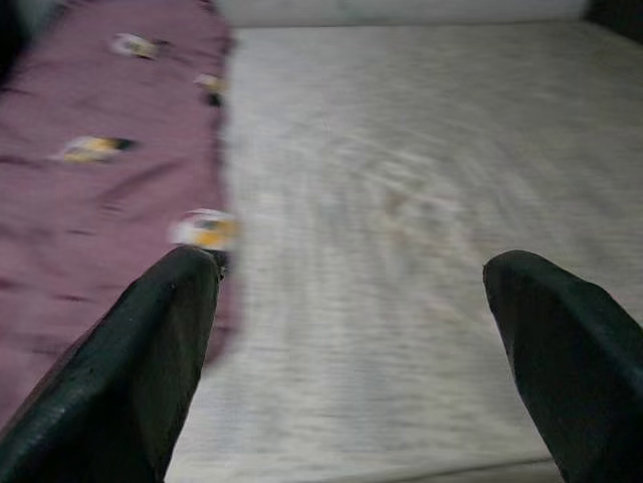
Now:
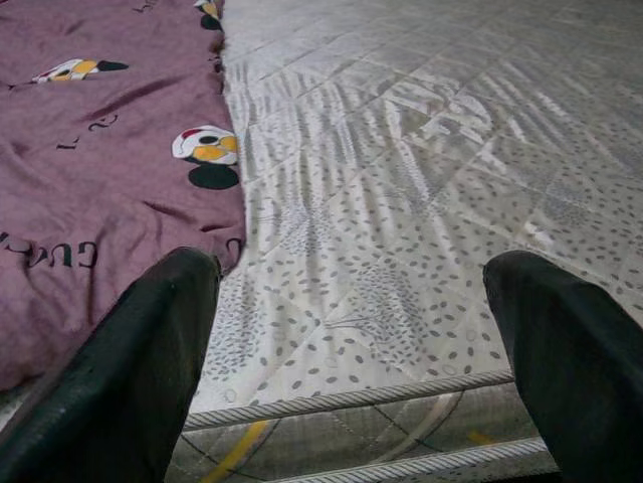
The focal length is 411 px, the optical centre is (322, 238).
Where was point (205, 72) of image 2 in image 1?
[204, 153]
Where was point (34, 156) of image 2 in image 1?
[47, 241]
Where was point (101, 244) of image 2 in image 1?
hidden
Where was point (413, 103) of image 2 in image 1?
[392, 183]
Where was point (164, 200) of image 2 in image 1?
hidden
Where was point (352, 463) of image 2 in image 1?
out of view
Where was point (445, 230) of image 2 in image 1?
[412, 319]
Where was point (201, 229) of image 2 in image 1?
hidden
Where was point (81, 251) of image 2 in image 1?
hidden
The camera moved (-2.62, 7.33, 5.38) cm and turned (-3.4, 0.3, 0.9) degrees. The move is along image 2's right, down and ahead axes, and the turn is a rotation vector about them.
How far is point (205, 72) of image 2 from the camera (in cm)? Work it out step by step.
Match in image 1: (204, 153)
Lens distortion: small
Without the rotation = (204, 153) rotated by (3.4, -0.3, -0.9) degrees = (198, 129)
Shift in y = 129 - 72 = 57 px
Pixels from centre = 129 - 238 = -109 px
Depth = (focal length * move down - pixels from centre * move ahead) / shift = (411 * 7.33 - (-109) * 5.38) / 57 = (3012.63 - (-586.42)) / 57 = 3599.05 / 57 = 63.1 cm
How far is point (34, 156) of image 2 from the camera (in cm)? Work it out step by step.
Match in image 1: (47, 241)
Lens distortion: small
Without the rotation = (47, 241) rotated by (3.4, -0.3, -0.9) degrees = (43, 221)
Shift in y = 221 - 156 = 65 px
Pixels from centre = 221 - 238 = -17 px
Depth = (focal length * move down - pixels from centre * move ahead) / shift = (411 * 7.33 - (-17) * 5.38) / 65 = (3012.63 - (-91.46)) / 65 = 3104.09 / 65 = 47.8 cm
